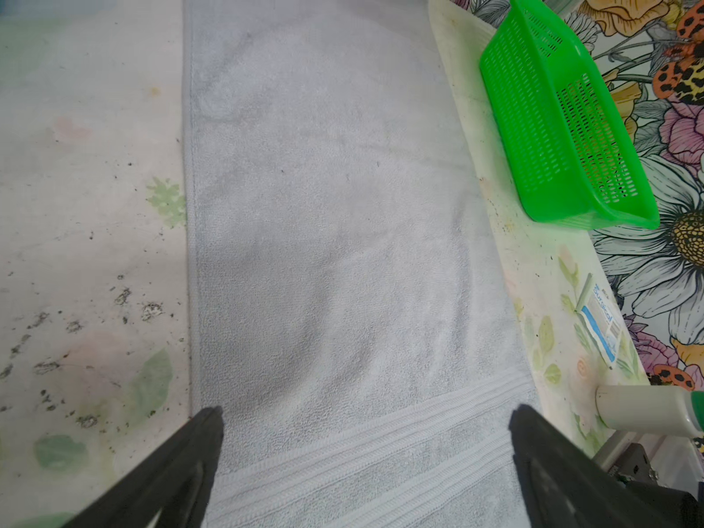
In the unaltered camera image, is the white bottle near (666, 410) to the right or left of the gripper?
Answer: Right.
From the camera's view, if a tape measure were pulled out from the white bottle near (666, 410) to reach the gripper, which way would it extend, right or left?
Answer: Left.
